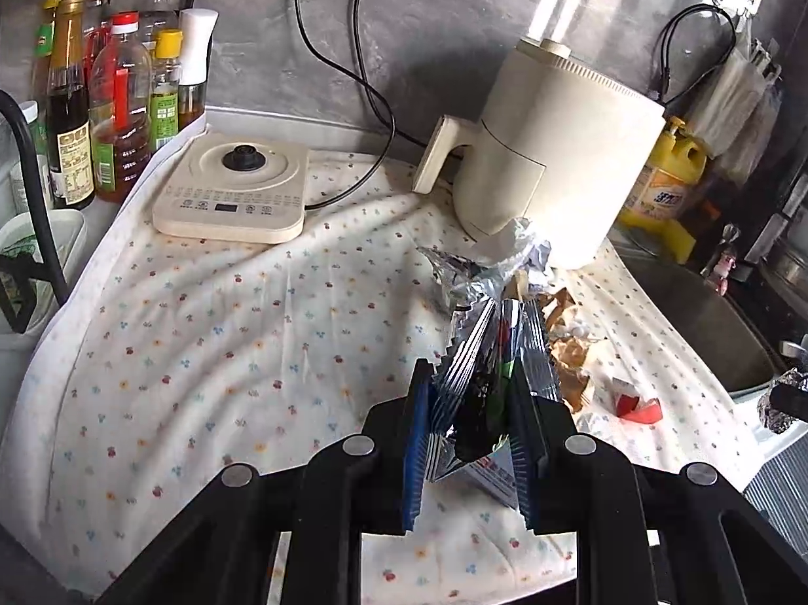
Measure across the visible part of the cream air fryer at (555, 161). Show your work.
Physical size ≈ 20.9 cm
Endpoints: (479, 120), (624, 199)
Apparent size = √((624 - 479)² + (199 - 120)²) = 165 px
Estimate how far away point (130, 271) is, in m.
0.28
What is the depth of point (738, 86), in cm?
60.2
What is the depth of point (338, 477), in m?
0.06
